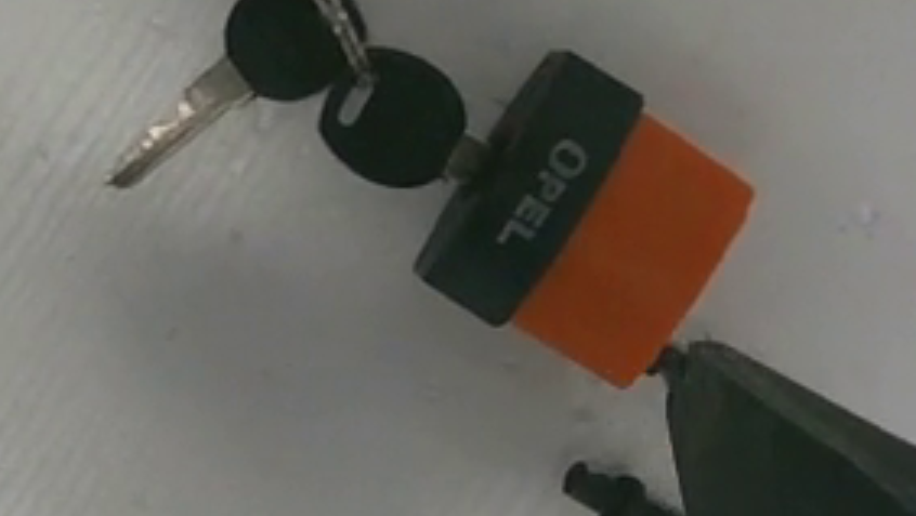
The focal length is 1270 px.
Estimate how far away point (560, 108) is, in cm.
20.5
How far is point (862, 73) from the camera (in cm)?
22.7
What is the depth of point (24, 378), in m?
0.231
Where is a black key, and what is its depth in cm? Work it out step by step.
Location: (397, 128)
Edges: (343, 85), (451, 157)
Apparent size = sqrt((451 - 343)^2 + (157 - 85)^2) = 130 px
Actual size ≈ 2.2 cm
Distance = focal length * actual size / apparent size = 1270 * 2.2 / 130 = 21.5 cm
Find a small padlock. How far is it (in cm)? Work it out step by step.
Location: (592, 225)
Edges: (481, 157), (699, 292)
Apparent size = sqrt((699 - 481)^2 + (292 - 157)^2) = 256 px
Actual size ≈ 4.2 cm
Distance = focal length * actual size / apparent size = 1270 * 4.2 / 256 = 20.8 cm
